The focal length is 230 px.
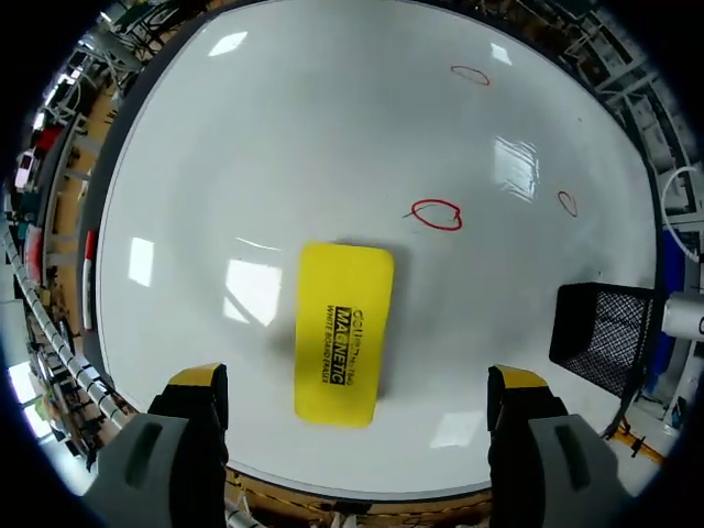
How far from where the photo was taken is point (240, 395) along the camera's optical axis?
14.6 cm

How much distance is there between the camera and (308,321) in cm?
11.8

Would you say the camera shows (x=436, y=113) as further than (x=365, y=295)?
Yes

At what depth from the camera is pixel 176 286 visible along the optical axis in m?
0.144

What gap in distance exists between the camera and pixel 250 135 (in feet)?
0.464

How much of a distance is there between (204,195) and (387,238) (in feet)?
0.463

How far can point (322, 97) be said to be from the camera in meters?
0.141

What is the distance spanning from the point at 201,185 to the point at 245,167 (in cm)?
4.1

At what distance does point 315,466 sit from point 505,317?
203mm

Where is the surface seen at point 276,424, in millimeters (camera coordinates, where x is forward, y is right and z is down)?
(146, -65, 123)

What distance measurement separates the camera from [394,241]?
0.470 feet

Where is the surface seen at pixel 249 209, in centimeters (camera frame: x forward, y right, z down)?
(14.3, -7.4, -4.1)

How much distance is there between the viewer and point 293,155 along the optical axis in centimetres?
14.2

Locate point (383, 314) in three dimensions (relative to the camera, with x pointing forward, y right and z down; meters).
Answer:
(0.118, 0.013, 0.023)

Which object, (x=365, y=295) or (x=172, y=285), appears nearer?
(x=365, y=295)

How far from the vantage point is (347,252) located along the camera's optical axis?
0.118 metres

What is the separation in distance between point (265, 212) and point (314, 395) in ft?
0.390

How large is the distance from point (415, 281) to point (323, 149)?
10.7 cm

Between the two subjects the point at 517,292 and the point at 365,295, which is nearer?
the point at 365,295

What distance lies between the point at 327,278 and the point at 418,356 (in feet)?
0.272

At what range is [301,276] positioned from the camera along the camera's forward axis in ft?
0.388
